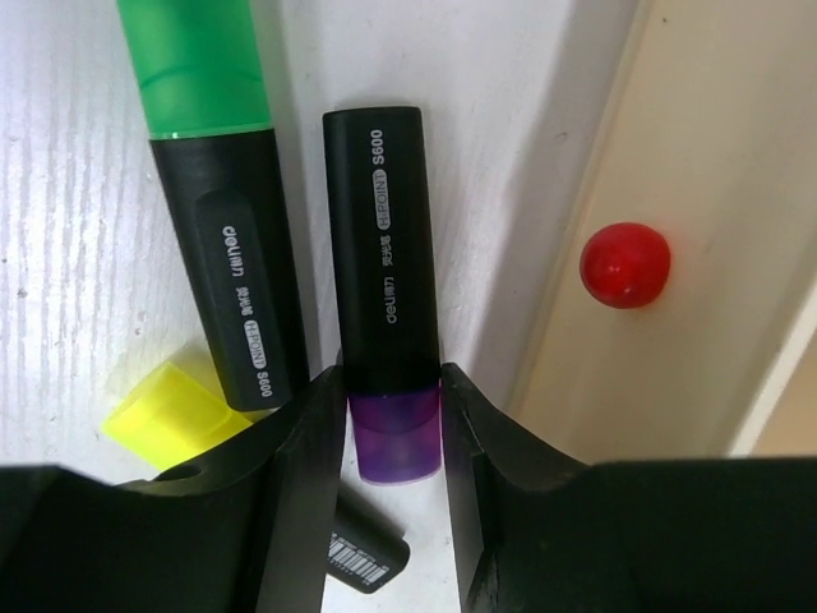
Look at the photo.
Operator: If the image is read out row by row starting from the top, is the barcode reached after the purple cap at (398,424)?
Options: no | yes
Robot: yes
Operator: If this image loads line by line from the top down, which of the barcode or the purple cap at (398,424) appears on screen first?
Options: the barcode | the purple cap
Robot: the purple cap
